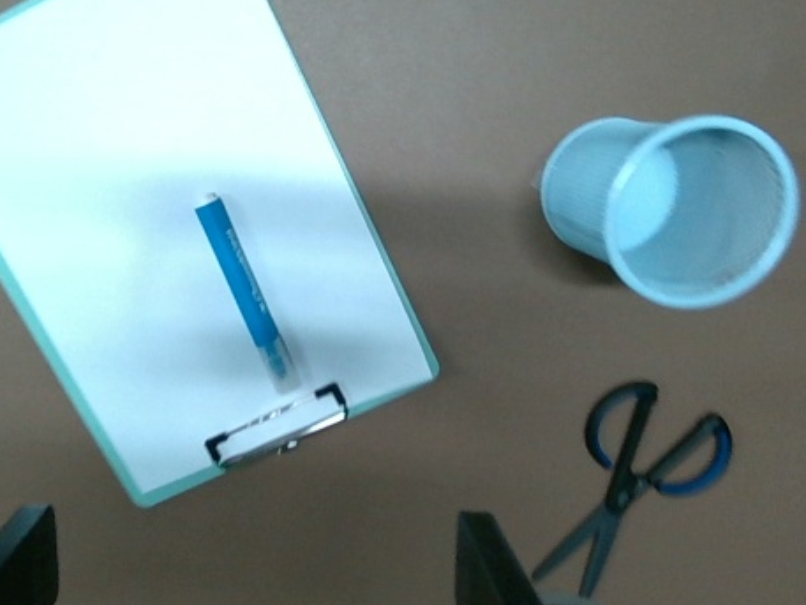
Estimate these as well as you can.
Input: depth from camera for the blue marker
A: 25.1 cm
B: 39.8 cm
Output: B
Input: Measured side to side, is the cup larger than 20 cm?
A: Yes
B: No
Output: B
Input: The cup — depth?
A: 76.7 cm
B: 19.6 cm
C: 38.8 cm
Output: C
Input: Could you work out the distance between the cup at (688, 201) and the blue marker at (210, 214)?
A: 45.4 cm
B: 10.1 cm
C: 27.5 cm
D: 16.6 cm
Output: C
